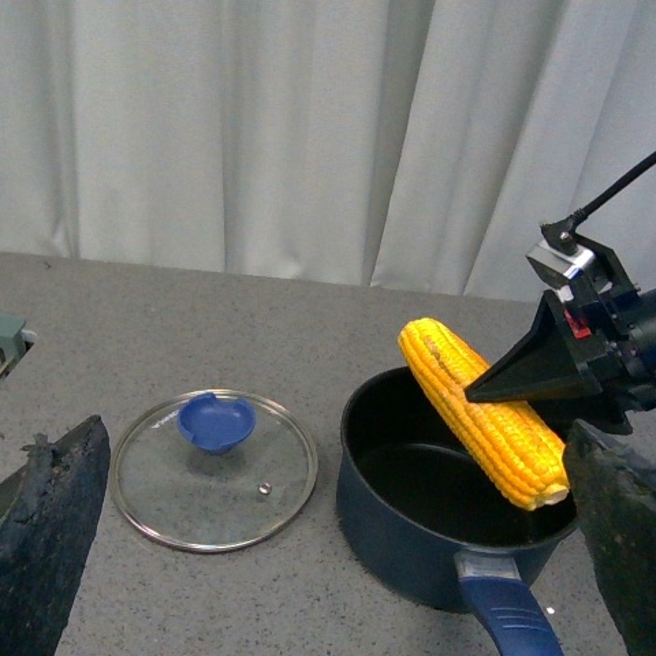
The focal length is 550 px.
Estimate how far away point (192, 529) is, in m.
0.402
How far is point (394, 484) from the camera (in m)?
0.445
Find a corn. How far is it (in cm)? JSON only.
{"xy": [509, 440], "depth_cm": 28.8}
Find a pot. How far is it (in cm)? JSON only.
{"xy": [484, 567], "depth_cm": 31.0}
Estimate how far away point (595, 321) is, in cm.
26.8
